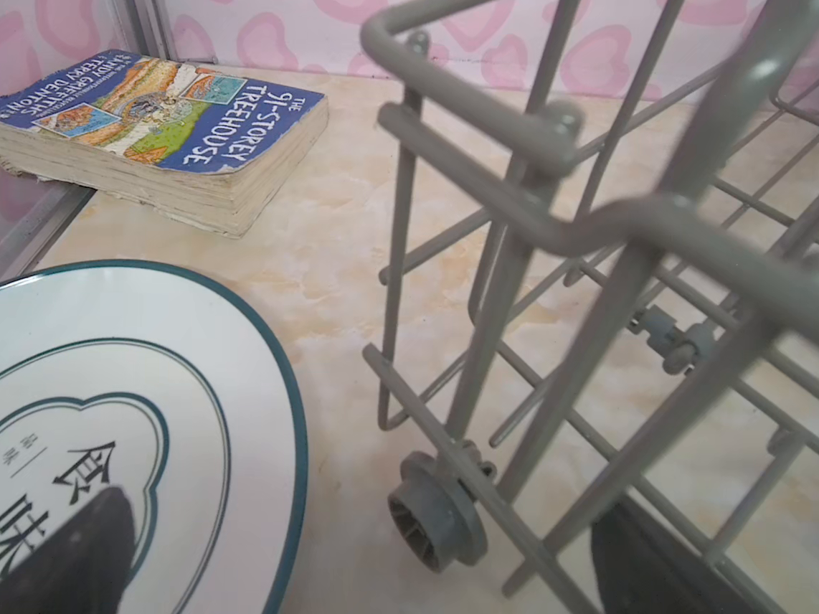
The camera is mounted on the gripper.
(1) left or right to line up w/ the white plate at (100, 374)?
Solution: left
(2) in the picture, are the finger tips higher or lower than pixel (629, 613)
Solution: higher
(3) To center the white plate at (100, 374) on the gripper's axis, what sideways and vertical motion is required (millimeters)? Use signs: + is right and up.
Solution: -115, -62
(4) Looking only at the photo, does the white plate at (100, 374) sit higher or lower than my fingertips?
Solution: higher
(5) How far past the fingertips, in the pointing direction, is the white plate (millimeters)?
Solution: 112
